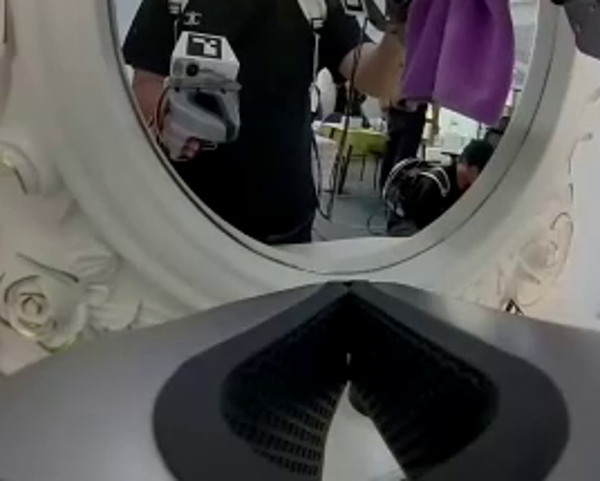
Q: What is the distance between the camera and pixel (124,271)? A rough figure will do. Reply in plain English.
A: Measured from the camera, pixel (124,271) is 0.23 meters away.
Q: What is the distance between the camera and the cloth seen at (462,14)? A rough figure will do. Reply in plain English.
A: Measured from the camera, the cloth seen at (462,14) is 0.22 meters away.
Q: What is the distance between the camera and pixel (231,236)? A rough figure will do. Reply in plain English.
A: Measured from the camera, pixel (231,236) is 0.26 meters away.
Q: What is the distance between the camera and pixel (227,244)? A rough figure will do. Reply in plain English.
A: Measured from the camera, pixel (227,244) is 0.25 meters away.
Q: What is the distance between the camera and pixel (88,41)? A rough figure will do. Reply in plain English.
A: Measured from the camera, pixel (88,41) is 0.15 meters away.
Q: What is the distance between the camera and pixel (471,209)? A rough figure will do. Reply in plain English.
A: Measured from the camera, pixel (471,209) is 0.34 meters away.
